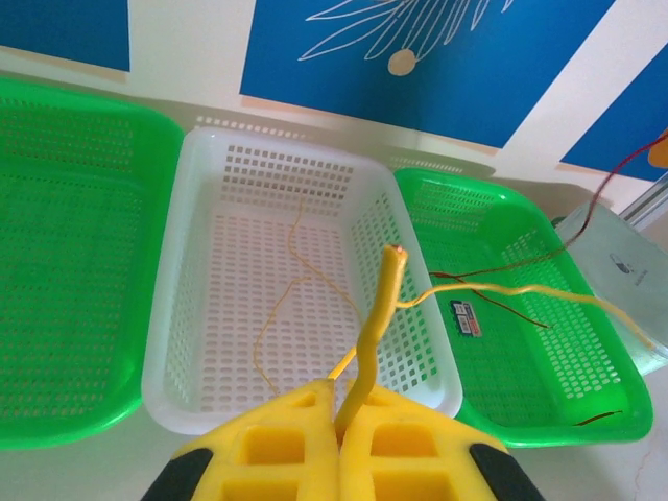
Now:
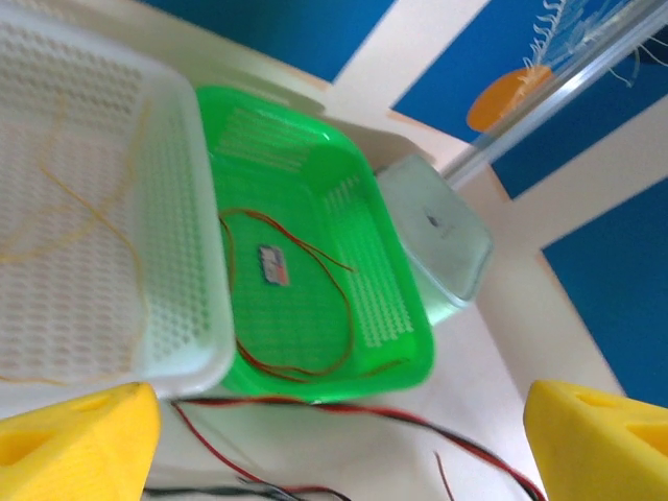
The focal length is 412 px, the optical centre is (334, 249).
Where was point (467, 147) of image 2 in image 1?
[651, 186]
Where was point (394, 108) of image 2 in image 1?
[563, 160]
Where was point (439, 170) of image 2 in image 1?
[619, 213]
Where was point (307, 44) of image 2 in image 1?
[479, 120]
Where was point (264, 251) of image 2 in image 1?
[455, 305]
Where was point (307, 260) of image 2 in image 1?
[495, 312]
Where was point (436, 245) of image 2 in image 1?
[631, 293]
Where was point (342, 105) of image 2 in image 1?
[512, 166]
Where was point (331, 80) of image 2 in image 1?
[501, 147]
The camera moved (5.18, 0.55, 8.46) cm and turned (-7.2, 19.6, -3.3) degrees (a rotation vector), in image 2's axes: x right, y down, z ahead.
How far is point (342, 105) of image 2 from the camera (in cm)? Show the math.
Match in image 1: (512, 166)
Lens distortion: small
Corrected for the turn = (512, 166) rotated by (7.2, -19.6, 3.3) degrees = (370, 126)
Shift in x = 370 - 342 = 28 px
Pixels from centre = 370 - 334 = 36 px
Depth = (focal length * move right - pixels from centre * move ahead) / shift = (412 * 5.18 - 36 * 8.46) / 28 = (2134.16 - 304.56) / 28 = 1829.6 / 28 = 65.3 cm
